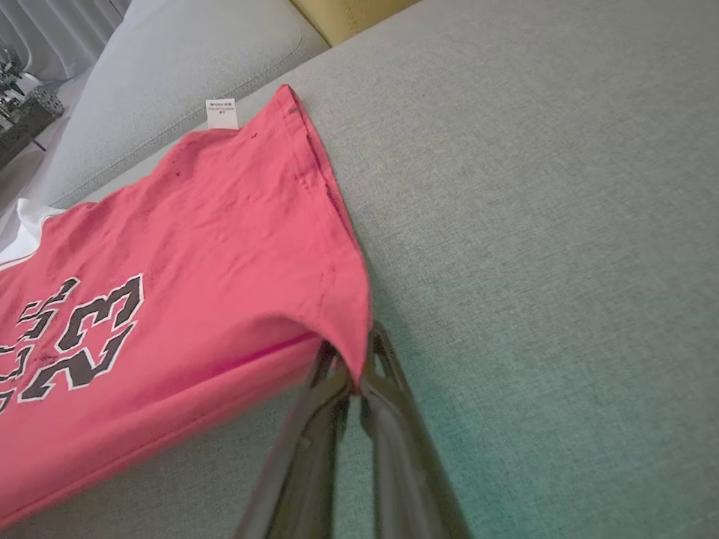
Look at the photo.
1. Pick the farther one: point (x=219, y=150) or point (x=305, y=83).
point (x=305, y=83)
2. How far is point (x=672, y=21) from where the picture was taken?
0.233 m
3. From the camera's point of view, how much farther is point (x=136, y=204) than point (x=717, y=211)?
0.127 m
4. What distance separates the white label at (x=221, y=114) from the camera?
0.327 m
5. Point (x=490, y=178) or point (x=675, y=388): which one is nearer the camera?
point (x=675, y=388)
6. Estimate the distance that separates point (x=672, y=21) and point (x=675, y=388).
0.234 m
